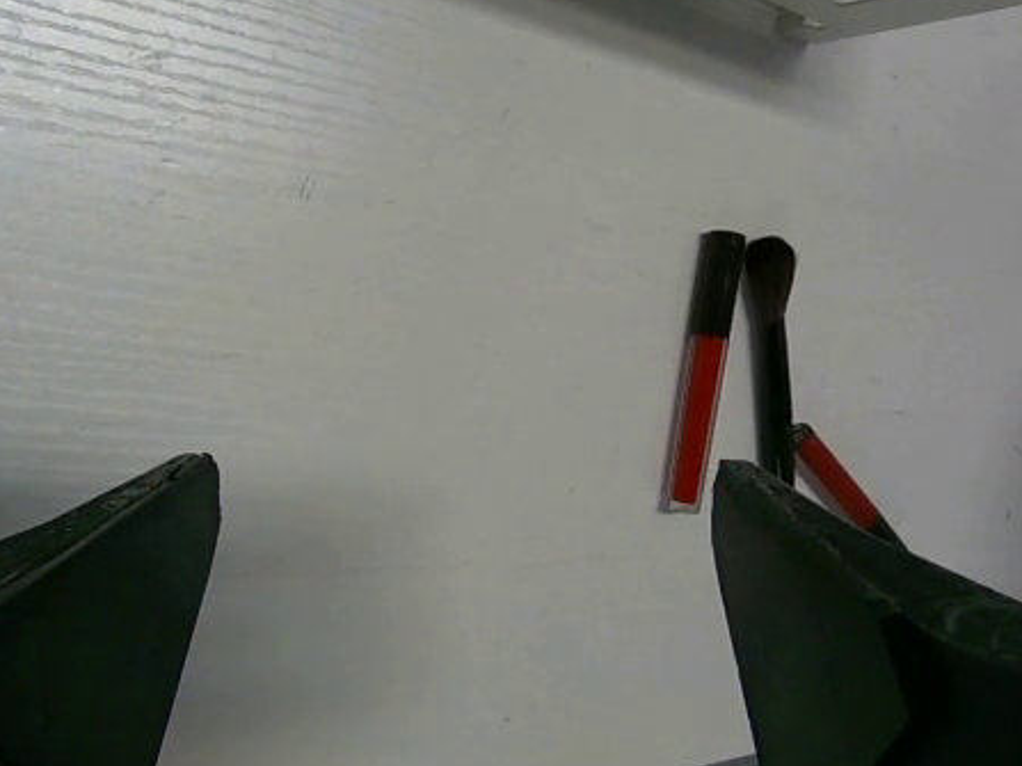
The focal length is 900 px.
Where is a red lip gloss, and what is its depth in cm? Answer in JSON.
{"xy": [721, 252], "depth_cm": 32.3}
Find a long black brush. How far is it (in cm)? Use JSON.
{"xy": [771, 254], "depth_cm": 33.9}
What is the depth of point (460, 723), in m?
0.30
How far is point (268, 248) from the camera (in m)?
0.24
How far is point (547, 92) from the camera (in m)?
0.28
